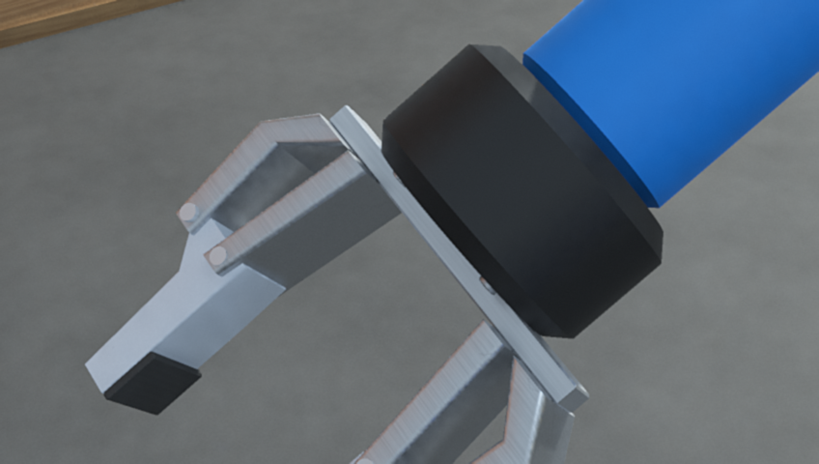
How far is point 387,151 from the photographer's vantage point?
27.4 cm

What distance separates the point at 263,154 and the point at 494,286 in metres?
0.072

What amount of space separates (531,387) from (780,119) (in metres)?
0.392

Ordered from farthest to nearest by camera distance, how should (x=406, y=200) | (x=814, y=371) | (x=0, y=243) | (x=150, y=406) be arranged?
1. (x=0, y=243)
2. (x=814, y=371)
3. (x=150, y=406)
4. (x=406, y=200)

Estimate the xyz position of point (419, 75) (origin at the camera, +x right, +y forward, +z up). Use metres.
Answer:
(0.005, 0.658, 0.082)

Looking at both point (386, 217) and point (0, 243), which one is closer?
point (386, 217)

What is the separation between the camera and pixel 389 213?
0.308 meters

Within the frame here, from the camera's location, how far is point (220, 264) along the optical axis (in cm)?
29.3

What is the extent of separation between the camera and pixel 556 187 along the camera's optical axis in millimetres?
253

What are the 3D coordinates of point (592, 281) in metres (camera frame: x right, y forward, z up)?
(0.038, 0.264, -0.010)

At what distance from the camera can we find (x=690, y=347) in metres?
0.470

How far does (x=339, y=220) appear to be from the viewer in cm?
30.0

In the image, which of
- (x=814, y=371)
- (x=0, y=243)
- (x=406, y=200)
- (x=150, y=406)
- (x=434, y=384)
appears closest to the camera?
(x=434, y=384)

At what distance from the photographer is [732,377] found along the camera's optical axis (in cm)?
45.5

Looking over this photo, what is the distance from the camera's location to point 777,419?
43.6 cm

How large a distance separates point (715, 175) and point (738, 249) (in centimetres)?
5.8

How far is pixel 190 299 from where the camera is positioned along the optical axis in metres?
0.297

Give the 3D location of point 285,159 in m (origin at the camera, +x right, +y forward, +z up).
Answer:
(-0.030, 0.305, 0.018)

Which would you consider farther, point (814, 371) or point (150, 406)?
point (814, 371)

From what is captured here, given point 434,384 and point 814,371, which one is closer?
point 434,384

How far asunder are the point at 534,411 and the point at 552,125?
0.058m

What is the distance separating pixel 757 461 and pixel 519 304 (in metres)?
0.193

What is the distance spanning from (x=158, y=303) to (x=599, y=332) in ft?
0.733
